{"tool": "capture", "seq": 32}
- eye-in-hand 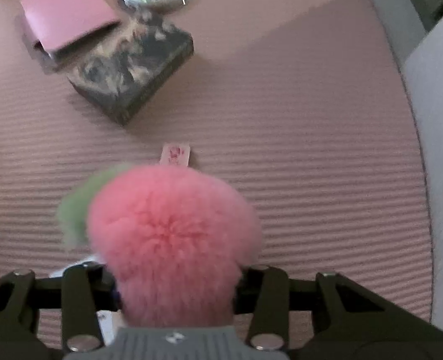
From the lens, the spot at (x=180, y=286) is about 86 millimetres away.
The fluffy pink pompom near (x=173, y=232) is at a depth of 92 millimetres.
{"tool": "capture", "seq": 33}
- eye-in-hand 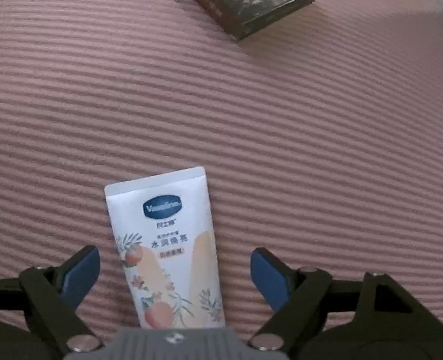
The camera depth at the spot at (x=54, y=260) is 143 millimetres.
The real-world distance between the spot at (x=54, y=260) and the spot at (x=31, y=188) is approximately 44 millimetres.
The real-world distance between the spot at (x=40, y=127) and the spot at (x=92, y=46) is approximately 63 millimetres.
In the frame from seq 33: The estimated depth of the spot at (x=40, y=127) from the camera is 154 millimetres.
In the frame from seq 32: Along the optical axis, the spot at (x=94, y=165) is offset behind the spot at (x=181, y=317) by 107 millimetres.
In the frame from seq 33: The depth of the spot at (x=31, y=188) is 147 millimetres.
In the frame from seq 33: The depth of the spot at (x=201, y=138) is 167 millimetres.
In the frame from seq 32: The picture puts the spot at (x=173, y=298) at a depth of 85 millimetres.
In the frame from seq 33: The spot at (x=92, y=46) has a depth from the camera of 168 millimetres.
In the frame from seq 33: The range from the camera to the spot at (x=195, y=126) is 168 millimetres.
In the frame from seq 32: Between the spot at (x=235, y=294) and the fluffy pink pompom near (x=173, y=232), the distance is 29 millimetres.
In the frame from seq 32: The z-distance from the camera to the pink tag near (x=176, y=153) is 186 millimetres.
